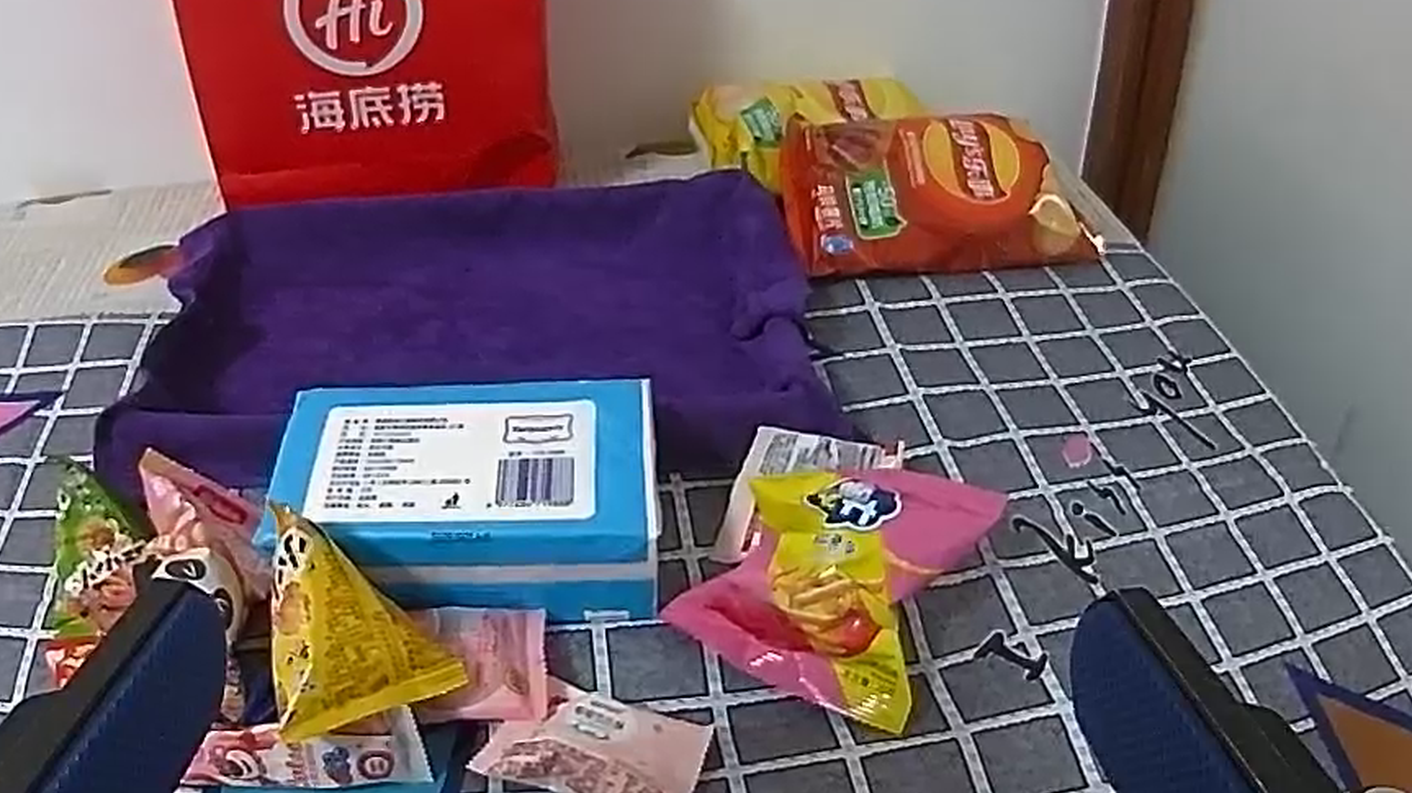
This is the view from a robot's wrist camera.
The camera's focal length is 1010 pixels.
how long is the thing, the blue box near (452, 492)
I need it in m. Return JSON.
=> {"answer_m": 0.14}
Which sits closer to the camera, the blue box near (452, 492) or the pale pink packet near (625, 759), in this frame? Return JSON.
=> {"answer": "pale pink packet"}
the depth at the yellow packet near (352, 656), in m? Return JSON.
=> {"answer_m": 0.32}
